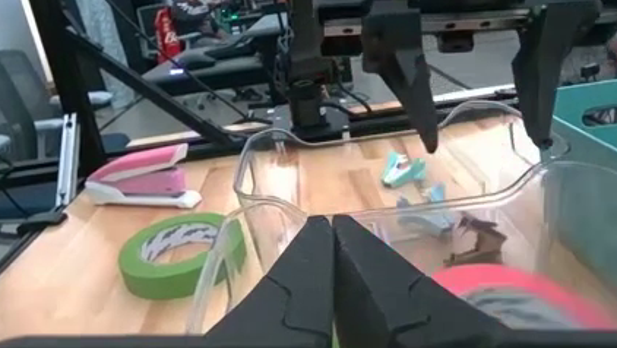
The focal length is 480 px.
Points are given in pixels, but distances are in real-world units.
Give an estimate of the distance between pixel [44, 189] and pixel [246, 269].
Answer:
The distance is about 50.4 cm.
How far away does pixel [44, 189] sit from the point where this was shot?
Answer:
That's 77.6 cm.
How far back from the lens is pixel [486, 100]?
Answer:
Close to 80.2 cm.
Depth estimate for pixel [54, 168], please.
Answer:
Around 76.6 cm.
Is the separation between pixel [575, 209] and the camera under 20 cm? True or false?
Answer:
false
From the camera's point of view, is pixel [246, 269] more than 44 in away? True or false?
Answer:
false
